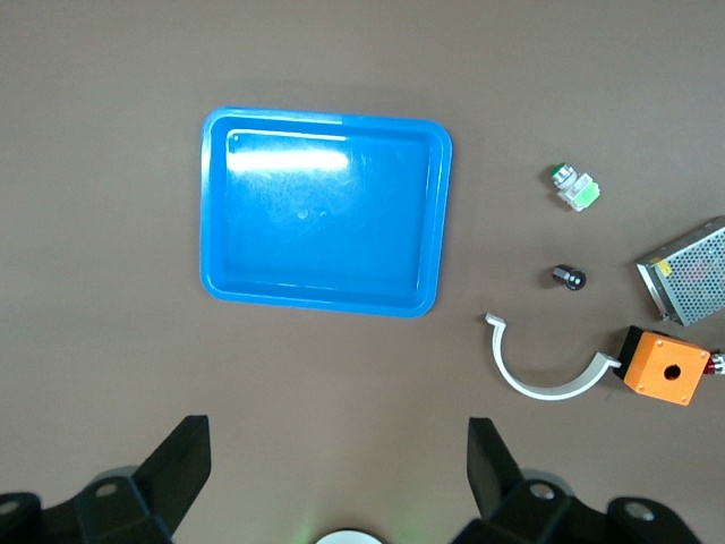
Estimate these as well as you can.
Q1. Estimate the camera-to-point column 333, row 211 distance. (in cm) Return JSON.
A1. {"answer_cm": 62.1}

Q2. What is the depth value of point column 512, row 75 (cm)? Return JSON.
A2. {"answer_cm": 57.4}

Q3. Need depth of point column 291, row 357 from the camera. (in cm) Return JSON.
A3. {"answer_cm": 66.6}

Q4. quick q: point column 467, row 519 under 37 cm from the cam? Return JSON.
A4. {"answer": false}

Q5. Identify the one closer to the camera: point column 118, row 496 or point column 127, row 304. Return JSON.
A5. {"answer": "point column 118, row 496"}

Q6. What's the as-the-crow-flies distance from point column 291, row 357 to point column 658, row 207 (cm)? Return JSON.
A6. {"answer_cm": 56.1}

